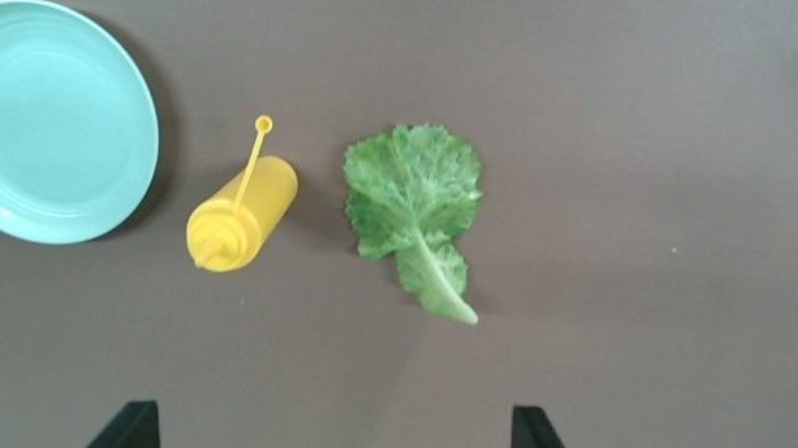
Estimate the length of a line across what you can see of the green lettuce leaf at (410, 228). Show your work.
Actual size ≈ 13.7 cm
Opposite edges: (408, 289), (415, 126)
Size in the image = √((415 - 408)² + (289 - 126)²) = 163 px
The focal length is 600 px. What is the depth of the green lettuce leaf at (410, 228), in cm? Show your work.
Depth = focal length × actual size / size in the image = 600 × 13.7 / 163 = 50.4 cm
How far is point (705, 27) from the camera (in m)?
0.466
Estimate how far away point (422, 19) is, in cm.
47.3
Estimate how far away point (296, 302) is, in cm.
54.2
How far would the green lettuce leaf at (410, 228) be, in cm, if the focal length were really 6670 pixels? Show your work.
Depth = focal length × actual size / size in the image = 6670 × 13.7 / 163 = 560.6 cm
